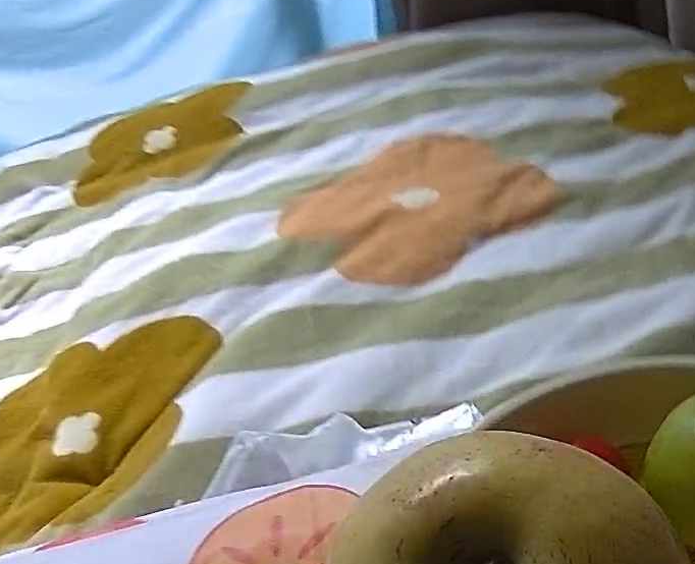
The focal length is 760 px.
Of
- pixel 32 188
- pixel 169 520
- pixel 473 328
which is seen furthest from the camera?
pixel 32 188

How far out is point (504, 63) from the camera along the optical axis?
1.04 meters

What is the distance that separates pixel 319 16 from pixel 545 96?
2.191 feet

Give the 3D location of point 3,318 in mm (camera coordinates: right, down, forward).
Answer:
(-414, 25, 848)

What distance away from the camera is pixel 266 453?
1.453ft

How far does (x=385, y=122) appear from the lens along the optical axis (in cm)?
95.4

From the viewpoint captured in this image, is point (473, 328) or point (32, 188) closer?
point (473, 328)

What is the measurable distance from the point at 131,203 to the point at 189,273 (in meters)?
0.23

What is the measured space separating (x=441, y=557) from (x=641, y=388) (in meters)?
0.17

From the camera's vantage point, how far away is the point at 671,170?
29.38 inches

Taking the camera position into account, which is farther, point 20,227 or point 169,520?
point 20,227

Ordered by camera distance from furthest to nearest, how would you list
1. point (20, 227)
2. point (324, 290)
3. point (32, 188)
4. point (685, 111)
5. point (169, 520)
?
point (32, 188) > point (20, 227) > point (685, 111) > point (324, 290) > point (169, 520)

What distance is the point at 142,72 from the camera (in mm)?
1438

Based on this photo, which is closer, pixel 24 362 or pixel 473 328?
pixel 473 328

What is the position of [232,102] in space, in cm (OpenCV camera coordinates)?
(-17.4, -26.6, 109.6)

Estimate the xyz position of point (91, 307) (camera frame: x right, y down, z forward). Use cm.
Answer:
(-27.7, 1.8, 79.0)

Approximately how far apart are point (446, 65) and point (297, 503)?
87.3 centimetres

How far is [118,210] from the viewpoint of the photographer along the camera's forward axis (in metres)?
0.96

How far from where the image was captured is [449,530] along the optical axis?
0.359 feet

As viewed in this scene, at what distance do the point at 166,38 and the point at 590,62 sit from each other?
2.670ft

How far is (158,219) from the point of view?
0.90m

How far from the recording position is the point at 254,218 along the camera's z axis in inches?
32.95

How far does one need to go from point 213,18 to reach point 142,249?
2.428 feet
